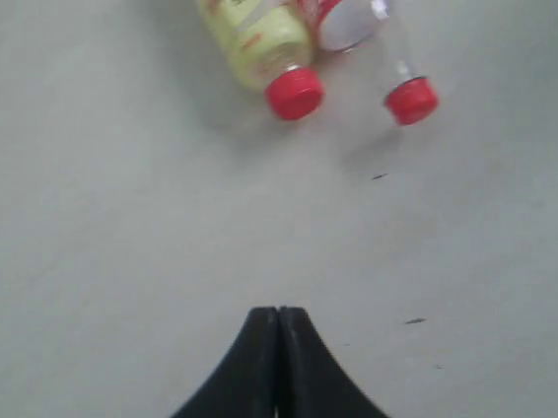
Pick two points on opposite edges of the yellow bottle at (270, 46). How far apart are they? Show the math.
True size ≈ 6.3 cm
Endpoints: (231, 68), (306, 28)
Size in the image = √((306 - 231)² + (68 - 28)²) = 85 px
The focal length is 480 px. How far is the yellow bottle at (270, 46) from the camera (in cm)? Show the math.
Distance from the camera = focal length · true size / size in the image = 480 · 6.3 / 85 = 35.6 cm
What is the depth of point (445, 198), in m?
0.34
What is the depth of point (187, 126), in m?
0.41
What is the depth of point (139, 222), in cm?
42.1
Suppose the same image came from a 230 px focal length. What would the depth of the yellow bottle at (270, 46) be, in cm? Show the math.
Distance from the camera = focal length · true size / size in the image = 230 · 6.3 / 85 = 17.0 cm
